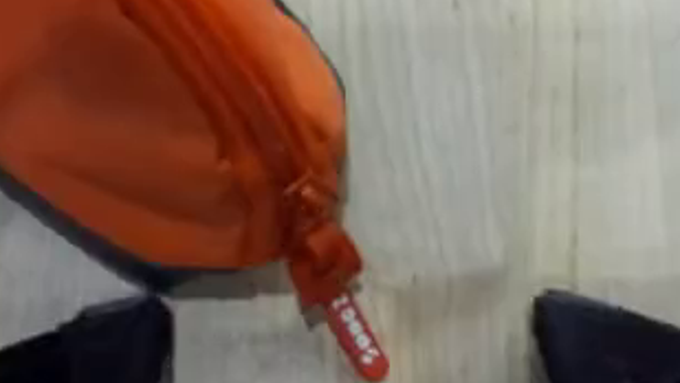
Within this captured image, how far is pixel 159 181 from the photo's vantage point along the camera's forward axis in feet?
0.524

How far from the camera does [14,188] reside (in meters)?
0.212

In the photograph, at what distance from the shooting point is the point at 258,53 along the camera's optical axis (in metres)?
0.147

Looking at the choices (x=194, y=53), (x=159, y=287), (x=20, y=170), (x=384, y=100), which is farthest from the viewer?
(x=384, y=100)

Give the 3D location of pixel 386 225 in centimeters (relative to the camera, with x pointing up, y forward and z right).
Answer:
(-0.9, 21.8, 1.3)

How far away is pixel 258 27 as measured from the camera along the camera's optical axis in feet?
0.492

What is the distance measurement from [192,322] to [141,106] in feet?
0.251

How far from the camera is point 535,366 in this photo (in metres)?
0.210

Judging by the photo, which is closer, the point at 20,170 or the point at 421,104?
the point at 20,170

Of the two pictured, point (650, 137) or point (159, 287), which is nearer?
point (159, 287)

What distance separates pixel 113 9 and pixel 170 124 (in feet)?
0.072

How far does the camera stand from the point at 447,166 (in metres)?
0.225

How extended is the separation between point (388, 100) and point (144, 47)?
0.100m

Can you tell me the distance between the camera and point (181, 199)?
162mm

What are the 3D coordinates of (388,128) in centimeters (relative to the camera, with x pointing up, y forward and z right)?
(1.7, 22.6, 1.3)

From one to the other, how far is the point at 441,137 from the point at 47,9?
0.115m

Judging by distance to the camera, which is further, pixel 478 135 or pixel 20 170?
pixel 478 135

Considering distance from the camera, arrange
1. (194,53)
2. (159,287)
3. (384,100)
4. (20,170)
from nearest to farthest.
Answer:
(194,53)
(20,170)
(159,287)
(384,100)

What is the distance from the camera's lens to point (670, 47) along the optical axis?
0.240m

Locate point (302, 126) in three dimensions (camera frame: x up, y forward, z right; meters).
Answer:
(0.012, 0.158, -0.007)

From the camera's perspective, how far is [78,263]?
8.28 inches

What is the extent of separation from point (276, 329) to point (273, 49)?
0.274ft
